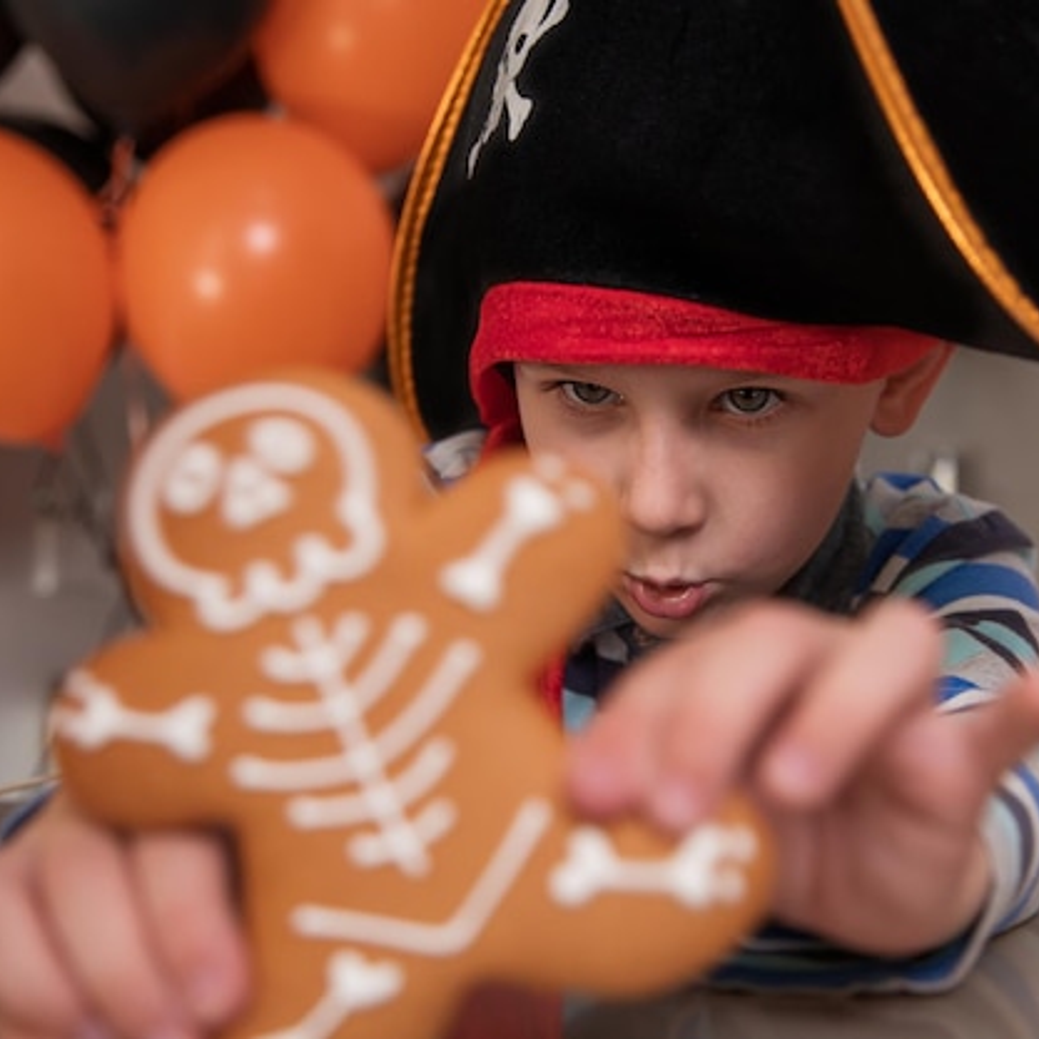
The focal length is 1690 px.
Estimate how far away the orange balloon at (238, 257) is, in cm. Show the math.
Endpoints: (238, 114), (238, 380)
Actual size ≈ 24.8 cm
Apparent size = 380 - 114 = 266 px
Distance = focal length · actual size / apparent size = 1690 · 24.8 / 266 = 157.6 cm
